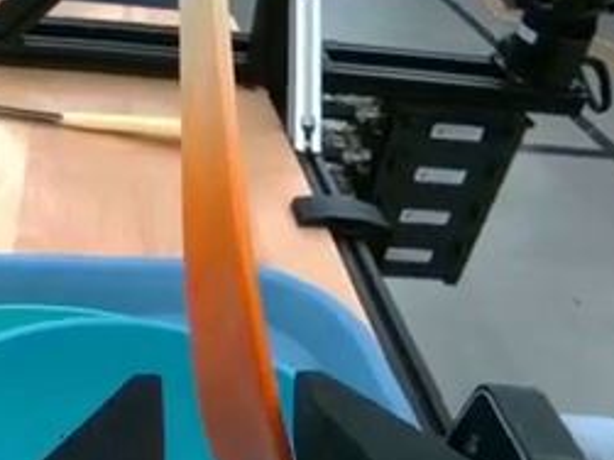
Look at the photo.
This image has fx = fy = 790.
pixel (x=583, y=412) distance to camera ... 178.4cm
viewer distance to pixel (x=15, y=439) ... 23.6cm
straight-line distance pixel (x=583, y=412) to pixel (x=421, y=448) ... 182.5cm
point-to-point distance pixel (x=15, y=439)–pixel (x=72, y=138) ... 33.5cm
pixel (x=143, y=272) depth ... 38.1cm
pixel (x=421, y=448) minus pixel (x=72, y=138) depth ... -45.3cm
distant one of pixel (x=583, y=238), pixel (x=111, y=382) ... pixel (x=583, y=238)
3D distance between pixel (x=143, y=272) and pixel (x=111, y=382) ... 13.6cm
